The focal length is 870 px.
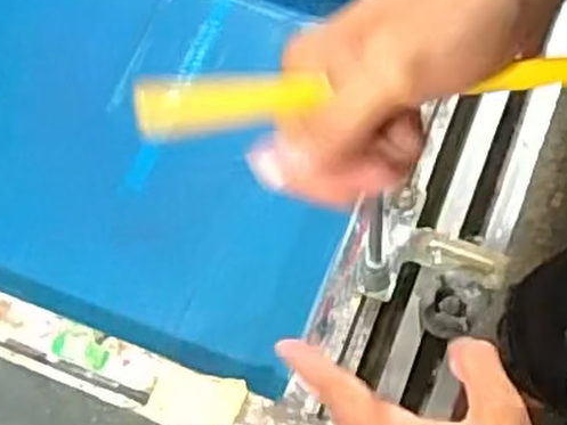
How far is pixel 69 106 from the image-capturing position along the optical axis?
0.67m

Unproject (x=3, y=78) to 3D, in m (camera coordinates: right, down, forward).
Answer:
(-0.214, -0.103, 0.676)

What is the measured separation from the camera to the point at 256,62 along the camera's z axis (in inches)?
26.16

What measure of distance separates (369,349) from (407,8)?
31.2cm

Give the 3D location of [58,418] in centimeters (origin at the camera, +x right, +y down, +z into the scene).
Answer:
(-14.9, 13.7, 58.6)

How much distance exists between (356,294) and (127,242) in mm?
175

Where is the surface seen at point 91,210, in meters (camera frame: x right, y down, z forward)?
(-0.140, -0.002, 0.645)

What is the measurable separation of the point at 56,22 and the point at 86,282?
8.42 inches

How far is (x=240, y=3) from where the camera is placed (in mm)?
681

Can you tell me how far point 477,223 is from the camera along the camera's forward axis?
0.59 m

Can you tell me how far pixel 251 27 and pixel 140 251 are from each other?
0.19 meters

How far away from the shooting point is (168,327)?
23.86 inches

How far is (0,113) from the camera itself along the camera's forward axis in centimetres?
66.6

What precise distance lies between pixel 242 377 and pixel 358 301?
9.2 centimetres

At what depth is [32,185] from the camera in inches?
25.58

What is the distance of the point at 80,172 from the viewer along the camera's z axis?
0.66m

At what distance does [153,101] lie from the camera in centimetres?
32.0
